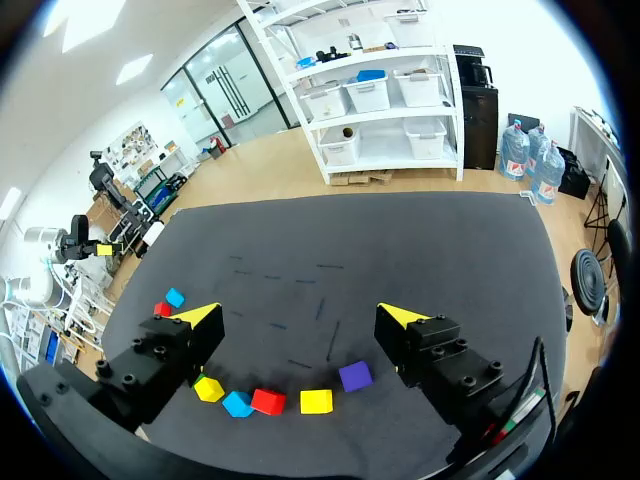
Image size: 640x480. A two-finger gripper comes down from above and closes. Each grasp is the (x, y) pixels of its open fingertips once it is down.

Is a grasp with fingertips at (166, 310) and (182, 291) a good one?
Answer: No

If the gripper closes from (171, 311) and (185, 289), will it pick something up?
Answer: Yes

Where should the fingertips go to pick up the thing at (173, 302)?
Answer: [[175, 314], [180, 287]]

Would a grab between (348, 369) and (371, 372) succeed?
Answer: No

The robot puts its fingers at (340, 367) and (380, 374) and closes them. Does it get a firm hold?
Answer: Yes

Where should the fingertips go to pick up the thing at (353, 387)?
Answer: [[337, 384], [379, 369]]

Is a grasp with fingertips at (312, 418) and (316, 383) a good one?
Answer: Yes

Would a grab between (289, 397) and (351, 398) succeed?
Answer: No

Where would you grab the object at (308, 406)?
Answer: [[298, 401], [340, 400]]

